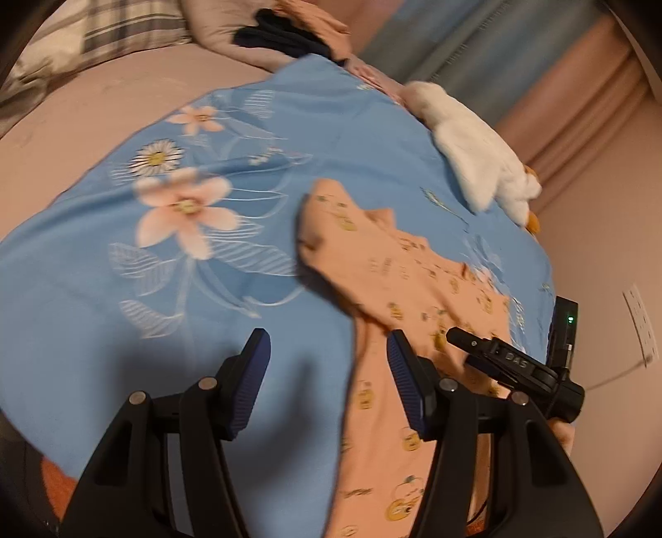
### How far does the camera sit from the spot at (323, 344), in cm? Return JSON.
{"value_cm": 19.9}

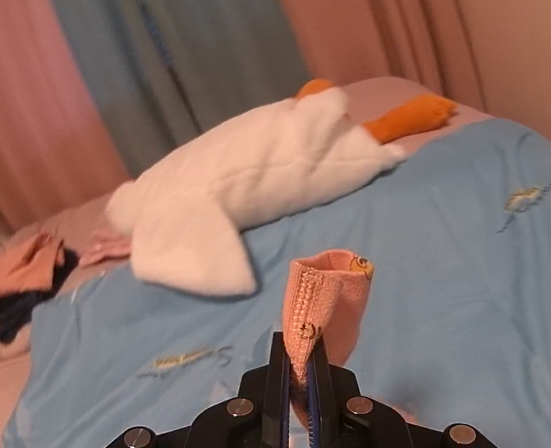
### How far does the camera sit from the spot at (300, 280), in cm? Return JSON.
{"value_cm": 10.9}

